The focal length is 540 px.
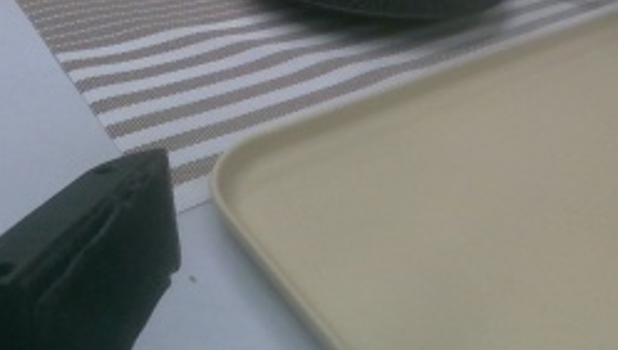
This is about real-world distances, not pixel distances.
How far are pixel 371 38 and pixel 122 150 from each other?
173 mm

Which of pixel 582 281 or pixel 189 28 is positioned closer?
pixel 582 281

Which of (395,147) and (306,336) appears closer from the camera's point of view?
(306,336)

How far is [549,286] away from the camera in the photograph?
0.621 feet

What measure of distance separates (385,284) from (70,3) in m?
0.296

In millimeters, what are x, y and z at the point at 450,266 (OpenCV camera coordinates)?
(52, 34, 196)

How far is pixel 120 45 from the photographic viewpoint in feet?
1.064

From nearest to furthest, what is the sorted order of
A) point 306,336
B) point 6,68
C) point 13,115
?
point 306,336 < point 13,115 < point 6,68

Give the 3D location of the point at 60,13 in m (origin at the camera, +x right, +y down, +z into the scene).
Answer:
(-0.156, -0.103, 0.354)

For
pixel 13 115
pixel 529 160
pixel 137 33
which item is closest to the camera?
pixel 529 160

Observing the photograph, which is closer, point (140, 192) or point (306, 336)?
point (140, 192)

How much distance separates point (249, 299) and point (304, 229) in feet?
0.114

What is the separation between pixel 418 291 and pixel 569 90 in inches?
7.24

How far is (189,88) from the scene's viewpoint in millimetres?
290

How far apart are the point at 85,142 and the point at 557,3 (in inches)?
14.41

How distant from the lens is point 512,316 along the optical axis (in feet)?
0.588

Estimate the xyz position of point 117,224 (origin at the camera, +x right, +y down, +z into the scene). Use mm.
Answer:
(-26, 7, 78)

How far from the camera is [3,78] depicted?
0.292 m

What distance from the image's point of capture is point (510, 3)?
0.409 m

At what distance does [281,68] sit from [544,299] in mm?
191

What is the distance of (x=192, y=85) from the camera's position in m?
0.291

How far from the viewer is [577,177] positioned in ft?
0.779

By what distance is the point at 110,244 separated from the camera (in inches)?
3.03
